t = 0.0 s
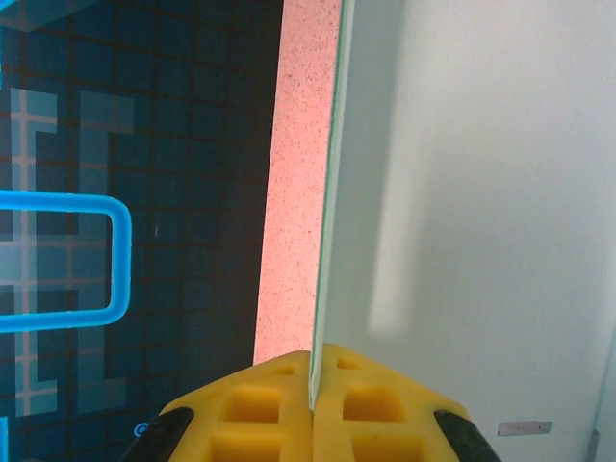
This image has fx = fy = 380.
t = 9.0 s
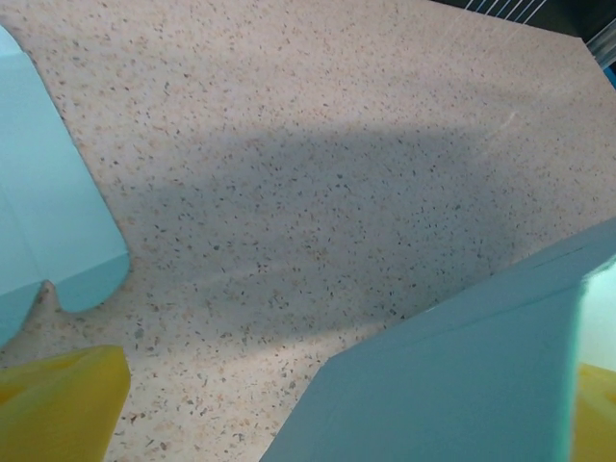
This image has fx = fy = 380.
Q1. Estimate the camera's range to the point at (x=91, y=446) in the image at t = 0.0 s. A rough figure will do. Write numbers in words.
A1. three hundred ninety-eight millimetres

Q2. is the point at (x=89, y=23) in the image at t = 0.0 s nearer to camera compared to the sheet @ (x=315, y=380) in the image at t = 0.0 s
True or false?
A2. false

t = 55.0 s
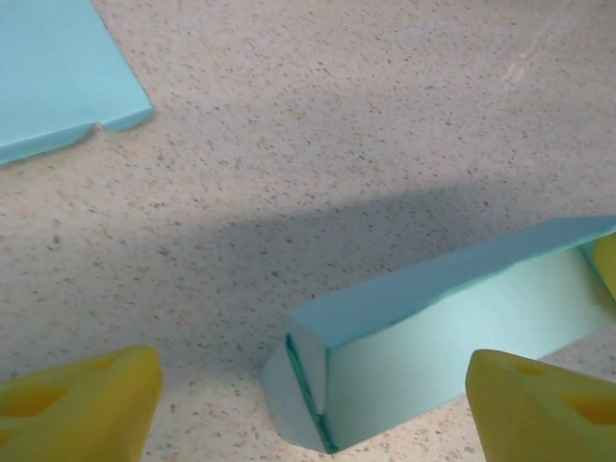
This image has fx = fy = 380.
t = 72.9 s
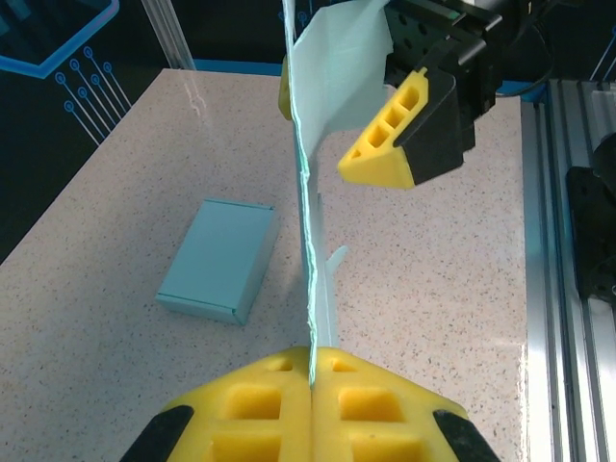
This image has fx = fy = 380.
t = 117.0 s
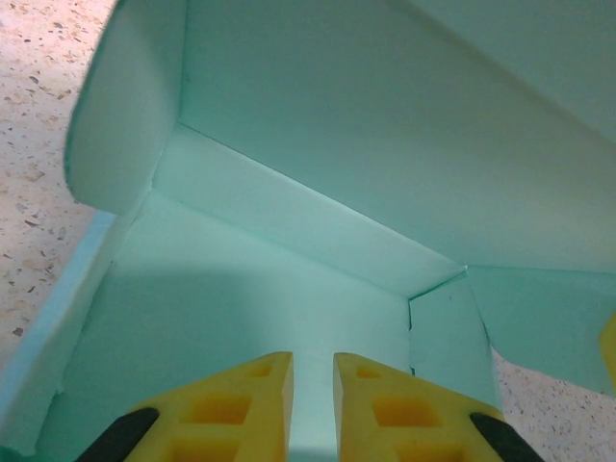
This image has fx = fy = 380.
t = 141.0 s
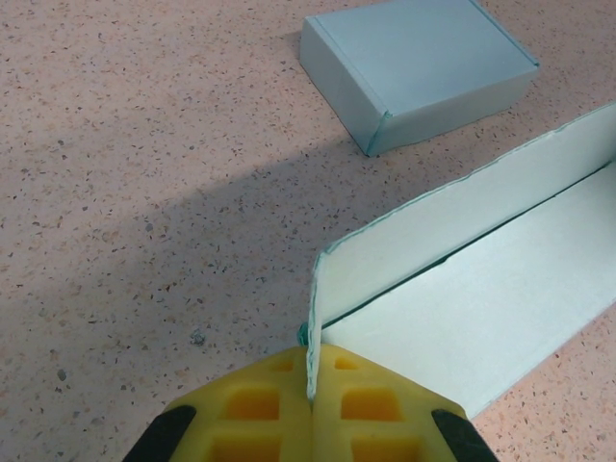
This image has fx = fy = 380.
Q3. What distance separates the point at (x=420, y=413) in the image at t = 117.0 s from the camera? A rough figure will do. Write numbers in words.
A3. sixty-eight millimetres

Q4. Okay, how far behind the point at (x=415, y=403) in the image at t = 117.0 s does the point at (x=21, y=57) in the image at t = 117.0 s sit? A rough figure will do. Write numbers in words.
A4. eighty-eight millimetres

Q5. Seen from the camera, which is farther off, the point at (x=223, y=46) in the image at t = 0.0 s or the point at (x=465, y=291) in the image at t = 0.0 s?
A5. the point at (x=223, y=46) in the image at t = 0.0 s

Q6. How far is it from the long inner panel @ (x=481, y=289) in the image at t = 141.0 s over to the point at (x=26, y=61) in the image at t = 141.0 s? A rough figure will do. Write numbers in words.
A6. three hundred twenty-five millimetres

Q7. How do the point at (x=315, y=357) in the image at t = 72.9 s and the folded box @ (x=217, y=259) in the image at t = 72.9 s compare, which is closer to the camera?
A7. the point at (x=315, y=357) in the image at t = 72.9 s

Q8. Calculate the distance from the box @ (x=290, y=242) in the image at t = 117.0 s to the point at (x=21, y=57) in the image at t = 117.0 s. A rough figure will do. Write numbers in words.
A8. one hundred thirty-eight millimetres

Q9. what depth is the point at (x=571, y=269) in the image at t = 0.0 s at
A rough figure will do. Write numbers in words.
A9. one hundred seventy-four millimetres

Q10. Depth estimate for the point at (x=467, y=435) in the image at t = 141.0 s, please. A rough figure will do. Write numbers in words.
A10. fifty-six millimetres

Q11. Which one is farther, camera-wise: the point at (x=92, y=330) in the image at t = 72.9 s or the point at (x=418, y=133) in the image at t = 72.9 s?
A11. the point at (x=92, y=330) in the image at t = 72.9 s

